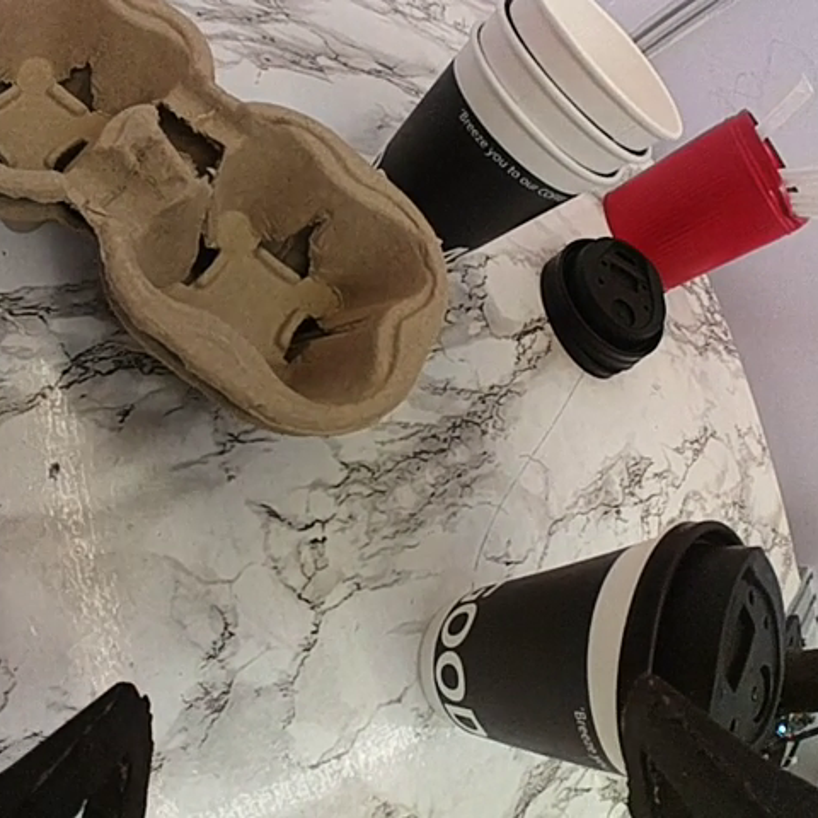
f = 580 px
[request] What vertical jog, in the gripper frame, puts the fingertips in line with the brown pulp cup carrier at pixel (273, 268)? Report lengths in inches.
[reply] 2.1 in up
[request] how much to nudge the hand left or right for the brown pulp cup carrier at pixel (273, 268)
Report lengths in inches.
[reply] 1.6 in left
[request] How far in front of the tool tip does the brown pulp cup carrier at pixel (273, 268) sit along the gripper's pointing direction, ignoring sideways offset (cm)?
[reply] 14.9 cm
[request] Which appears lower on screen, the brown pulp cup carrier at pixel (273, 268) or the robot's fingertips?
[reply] the robot's fingertips
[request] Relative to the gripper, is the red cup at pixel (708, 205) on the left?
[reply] nope
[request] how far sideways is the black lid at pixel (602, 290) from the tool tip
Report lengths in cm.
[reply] 13.4 cm right
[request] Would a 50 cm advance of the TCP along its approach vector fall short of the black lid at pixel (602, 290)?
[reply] nope
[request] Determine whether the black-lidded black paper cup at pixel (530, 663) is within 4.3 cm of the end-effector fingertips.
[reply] nope
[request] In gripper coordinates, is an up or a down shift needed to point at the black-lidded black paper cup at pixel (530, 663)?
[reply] down
